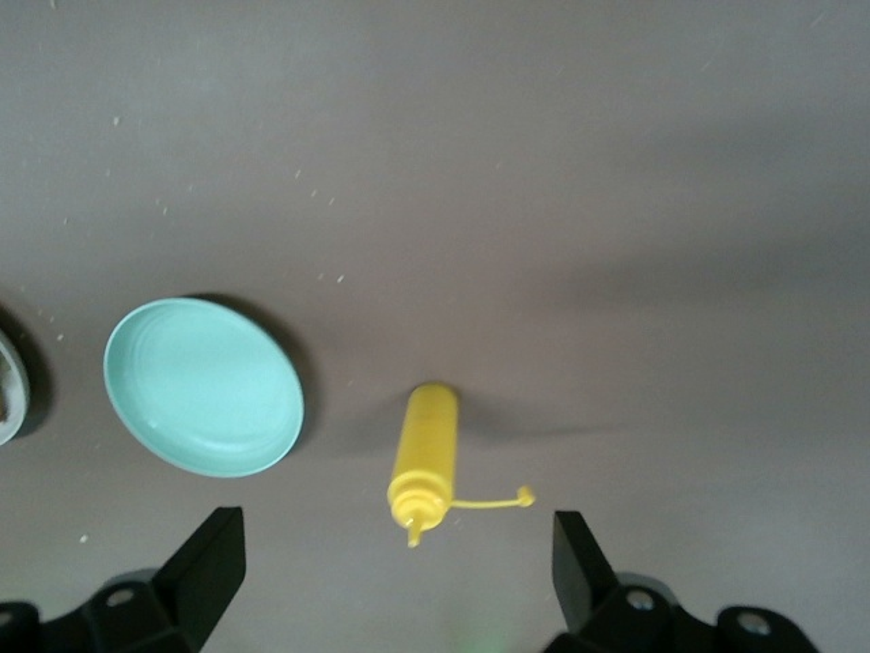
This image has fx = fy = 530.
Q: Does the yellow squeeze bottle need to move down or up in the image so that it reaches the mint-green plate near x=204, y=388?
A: up
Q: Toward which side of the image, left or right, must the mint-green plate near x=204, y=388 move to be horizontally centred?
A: right
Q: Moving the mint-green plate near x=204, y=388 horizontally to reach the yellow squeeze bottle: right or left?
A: right
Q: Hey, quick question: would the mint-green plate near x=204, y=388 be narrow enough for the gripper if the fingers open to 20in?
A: yes
